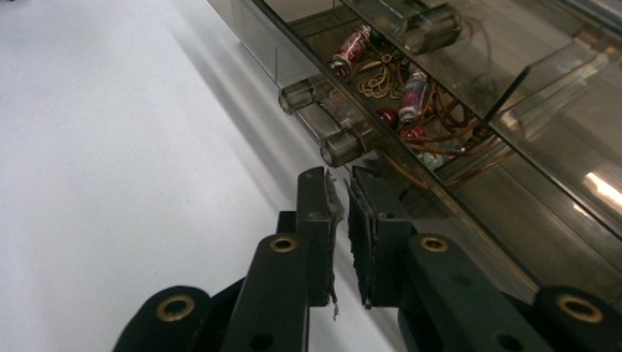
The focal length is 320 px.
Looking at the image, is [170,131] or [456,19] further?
[170,131]

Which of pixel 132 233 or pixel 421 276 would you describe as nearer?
pixel 421 276

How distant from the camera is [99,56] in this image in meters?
0.19

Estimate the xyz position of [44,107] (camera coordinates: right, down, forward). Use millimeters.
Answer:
(-144, -37, 172)

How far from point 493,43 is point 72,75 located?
21.5cm

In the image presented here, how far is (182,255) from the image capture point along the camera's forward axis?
13.5cm

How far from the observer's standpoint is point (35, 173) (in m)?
0.15

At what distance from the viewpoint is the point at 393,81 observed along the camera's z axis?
0.19 metres

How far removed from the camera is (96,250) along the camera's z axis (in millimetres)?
134

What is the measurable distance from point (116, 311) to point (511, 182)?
7.48 inches

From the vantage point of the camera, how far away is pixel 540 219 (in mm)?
151

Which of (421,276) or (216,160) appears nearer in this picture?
(421,276)

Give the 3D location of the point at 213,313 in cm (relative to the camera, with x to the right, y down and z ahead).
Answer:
(-1.8, 2.5, 5.7)

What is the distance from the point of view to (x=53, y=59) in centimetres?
19.1

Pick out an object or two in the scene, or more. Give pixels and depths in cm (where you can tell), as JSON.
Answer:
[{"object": "clear drawer handle", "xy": [323, 125]}, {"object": "gold pendant", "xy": [389, 84], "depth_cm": 19.3}]

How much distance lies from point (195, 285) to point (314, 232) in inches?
3.03

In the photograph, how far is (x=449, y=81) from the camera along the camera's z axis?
0.286 ft
